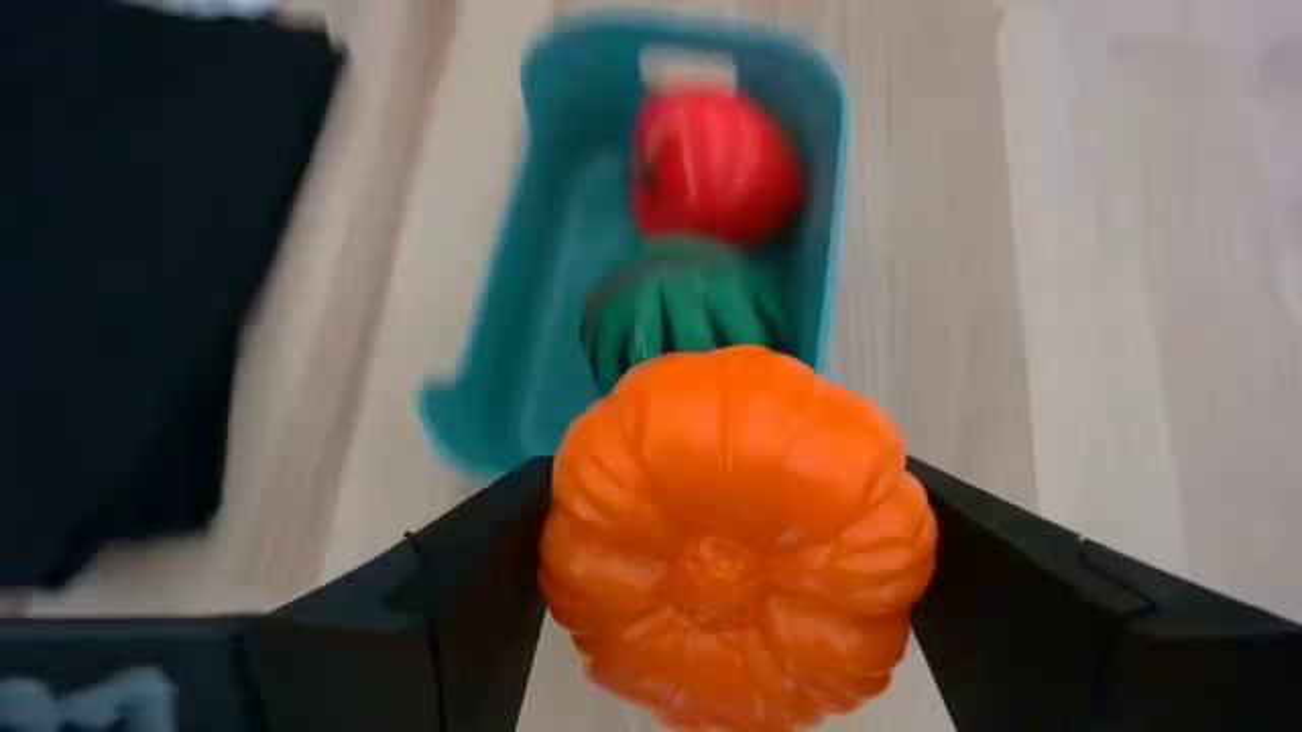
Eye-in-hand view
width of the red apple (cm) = 5.2
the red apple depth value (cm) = 20.1
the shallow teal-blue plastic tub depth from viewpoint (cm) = 21.4
